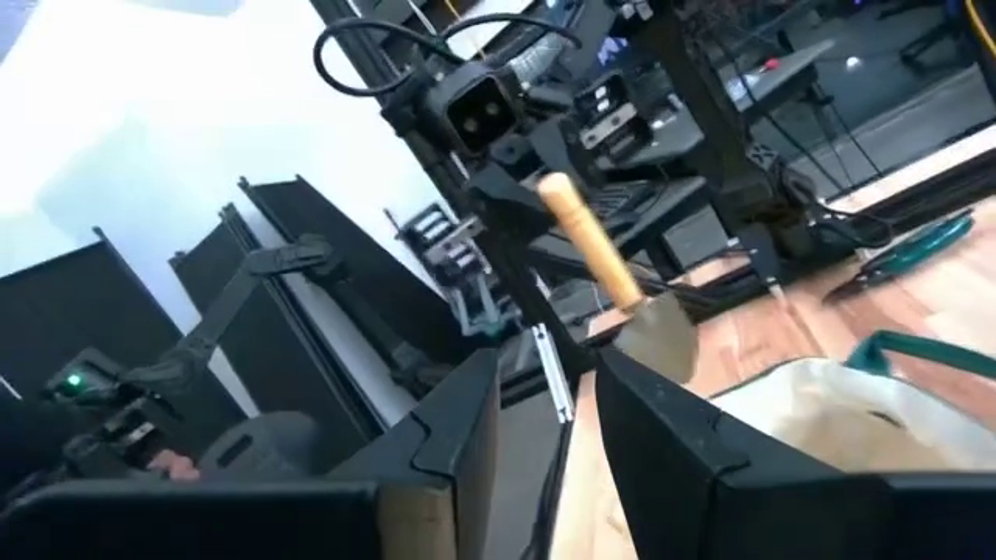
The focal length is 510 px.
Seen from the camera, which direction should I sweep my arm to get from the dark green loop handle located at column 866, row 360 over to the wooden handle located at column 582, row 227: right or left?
left
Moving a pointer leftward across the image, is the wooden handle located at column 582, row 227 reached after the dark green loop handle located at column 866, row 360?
yes
